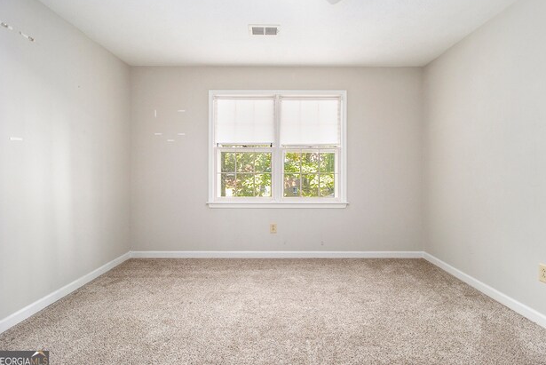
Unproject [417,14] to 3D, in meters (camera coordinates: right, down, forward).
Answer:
(1.30, -1.51, 2.67)

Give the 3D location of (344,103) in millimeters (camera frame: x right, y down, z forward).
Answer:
(948, -1056, 3978)

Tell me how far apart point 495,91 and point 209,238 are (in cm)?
355

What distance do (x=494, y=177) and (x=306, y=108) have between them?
2266mm

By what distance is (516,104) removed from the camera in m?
2.47

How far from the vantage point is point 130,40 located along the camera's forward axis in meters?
3.24

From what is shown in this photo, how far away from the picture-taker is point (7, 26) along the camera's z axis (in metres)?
2.21

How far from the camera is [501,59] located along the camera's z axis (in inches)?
103

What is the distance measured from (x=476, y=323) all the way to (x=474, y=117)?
1934 mm

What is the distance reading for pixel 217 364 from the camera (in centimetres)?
178

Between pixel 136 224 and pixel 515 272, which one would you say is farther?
pixel 136 224

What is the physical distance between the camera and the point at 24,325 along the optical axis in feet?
7.38

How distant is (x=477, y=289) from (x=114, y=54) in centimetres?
474

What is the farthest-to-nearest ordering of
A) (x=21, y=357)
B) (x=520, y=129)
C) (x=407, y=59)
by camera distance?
(x=407, y=59) → (x=520, y=129) → (x=21, y=357)

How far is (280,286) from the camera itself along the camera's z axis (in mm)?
3032

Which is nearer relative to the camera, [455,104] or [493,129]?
[493,129]

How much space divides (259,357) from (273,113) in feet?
9.76

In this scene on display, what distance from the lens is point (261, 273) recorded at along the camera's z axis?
3.40m

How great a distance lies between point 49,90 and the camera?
262 centimetres

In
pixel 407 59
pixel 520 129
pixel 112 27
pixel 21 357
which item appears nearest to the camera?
pixel 21 357

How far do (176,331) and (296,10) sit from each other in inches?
109

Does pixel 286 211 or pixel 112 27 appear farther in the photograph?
pixel 286 211

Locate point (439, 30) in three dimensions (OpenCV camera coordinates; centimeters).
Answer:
(167, -152, 296)
